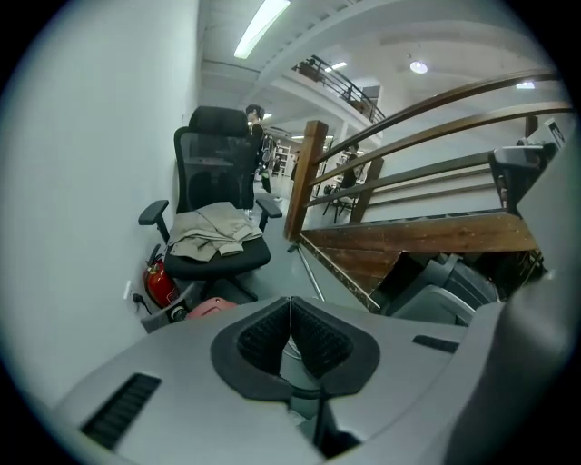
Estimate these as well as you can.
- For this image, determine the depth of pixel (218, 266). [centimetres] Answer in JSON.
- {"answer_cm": 58.4}
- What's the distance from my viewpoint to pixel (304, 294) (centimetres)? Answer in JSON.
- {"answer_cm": 105.8}
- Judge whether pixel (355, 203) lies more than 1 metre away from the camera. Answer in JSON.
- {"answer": true}
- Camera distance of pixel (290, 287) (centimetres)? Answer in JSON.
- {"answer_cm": 110.3}
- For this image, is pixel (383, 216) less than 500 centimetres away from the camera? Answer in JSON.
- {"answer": true}
